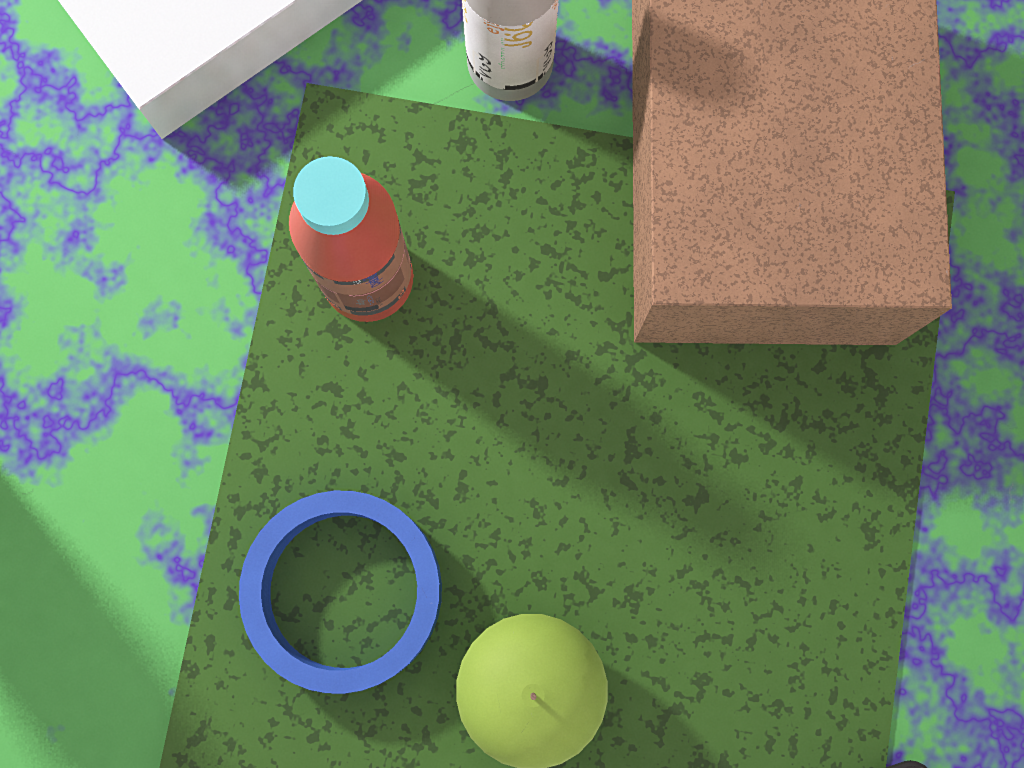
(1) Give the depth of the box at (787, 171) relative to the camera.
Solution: 57.9 centimeters
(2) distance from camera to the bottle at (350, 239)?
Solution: 53.9 centimeters
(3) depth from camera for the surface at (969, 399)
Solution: 65.0 centimeters
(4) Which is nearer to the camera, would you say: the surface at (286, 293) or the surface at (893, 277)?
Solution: the surface at (893, 277)
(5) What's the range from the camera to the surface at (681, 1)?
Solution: 59.3 centimeters
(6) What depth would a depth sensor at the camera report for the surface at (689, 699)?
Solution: 62.2 centimeters
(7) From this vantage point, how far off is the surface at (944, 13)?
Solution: 68.7 centimeters
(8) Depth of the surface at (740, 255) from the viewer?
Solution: 57.2 centimeters
